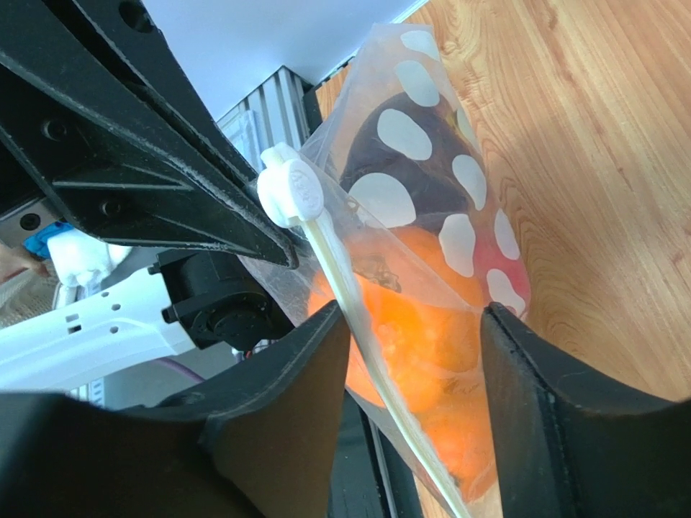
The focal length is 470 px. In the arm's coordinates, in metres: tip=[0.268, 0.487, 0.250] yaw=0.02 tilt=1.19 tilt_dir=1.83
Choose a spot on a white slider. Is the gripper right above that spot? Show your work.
White slider: at (293, 193)
Going straight down, the gripper lands at: (576, 345)
Error right in the picture ≈ -0.009 m
Error up in the picture ≈ 0.027 m
Picture right, in the arm's axes = (cos(yaw), sin(yaw)) = (cos(0.02), sin(0.02)) = (1.000, 0.020)
Picture up, in the arm's axes = (-sin(yaw), cos(yaw)) = (-0.020, 1.000)
Move = error right * picture right + error up * picture up = -0.009 * (1.000, 0.020) + 0.027 * (-0.020, 1.000) = (-0.010, 0.027) m
Target = tip + move = (0.268, 0.487) + (-0.010, 0.027) = (0.258, 0.514) m
Distance to move = sqrt((-0.010)^2 + 0.027^2) = 0.029 m
Lined up (within 0.02 m)? 0.029 >= 0.02, so no
